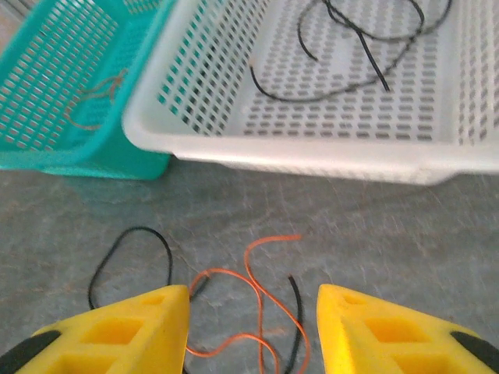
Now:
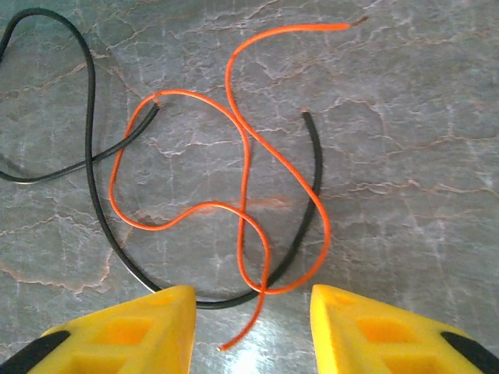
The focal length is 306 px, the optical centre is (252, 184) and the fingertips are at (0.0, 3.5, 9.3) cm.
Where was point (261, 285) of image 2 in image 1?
out of view
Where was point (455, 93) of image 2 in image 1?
[363, 261]
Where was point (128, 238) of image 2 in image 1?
[190, 364]
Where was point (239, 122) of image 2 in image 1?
[254, 283]
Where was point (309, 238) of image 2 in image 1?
[300, 352]
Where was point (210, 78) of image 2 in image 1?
[236, 259]
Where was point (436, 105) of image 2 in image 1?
[355, 267]
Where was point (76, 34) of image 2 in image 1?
[159, 237]
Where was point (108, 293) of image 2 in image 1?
out of view
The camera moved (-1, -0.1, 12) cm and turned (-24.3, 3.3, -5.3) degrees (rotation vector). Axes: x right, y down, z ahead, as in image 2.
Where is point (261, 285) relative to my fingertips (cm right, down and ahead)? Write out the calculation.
Match in image 1: out of view, so can't triangulate
Depth ≈ 13.2 cm
Right of the camera = (x − centre x) × depth / focal length = (261 − 252) × 13.2 / 306 = 0.4 cm
Down from the camera = (y − centre y) × depth / focal length = (285 − 184) × 13.2 / 306 = 4.4 cm
From the fingertips = (right, down, depth) − fingertips = (0.4, 4.4, 13.2) − (0.0, 3.5, 9.3) = (0.4, 0.9, 3.9) cm
Would closing now pinch that exact spot? no
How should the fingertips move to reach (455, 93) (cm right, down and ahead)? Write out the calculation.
Match in image 1: (363, 261)
Lens distortion: small
Corrected for the turn = (363, 261) rotated by (24.3, -3.3, 5.3) degrees = (340, 138)
Disparity in x = 340 − 455 = -115 px
Pixels from centre = 340 − 252 = 88 px
Depth = (focal length × move right − pixels from centre × move ahead) / disparity = (306 × (-1) − 88 × 12) / (-115) = (-306 − 1056) / (-115) = -1362 / (-115) = 11.8 cm
Right of the camera = (x − centre x) × depth / focal length = (455 − 252) × 11.8 / 306 = 7.8 cm
Down from the camera = (y − centre y) × depth / focal length = (93 − 184) × 11.8 / 306 = -3.5 cm
From the fingertips = (right, down, depth) − fingertips = (7.8, -3.5, 11.8) − (0.0, 3.5, 9.3) = (7.8, -7.0, 2.5) cm
Would closing now pinch that exact spot? no
